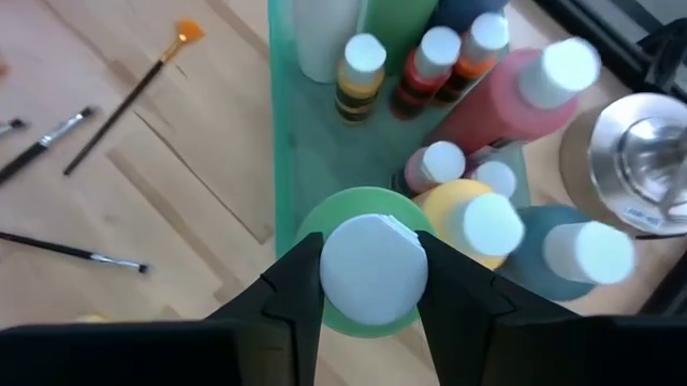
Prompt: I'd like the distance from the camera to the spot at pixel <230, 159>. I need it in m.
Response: 0.309 m

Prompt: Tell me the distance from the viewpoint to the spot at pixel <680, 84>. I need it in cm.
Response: 32.4 cm

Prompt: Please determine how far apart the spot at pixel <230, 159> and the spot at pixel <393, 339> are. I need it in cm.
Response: 21.1 cm

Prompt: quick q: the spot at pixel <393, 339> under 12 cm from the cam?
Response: no

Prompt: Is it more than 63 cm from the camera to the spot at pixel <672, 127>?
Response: no

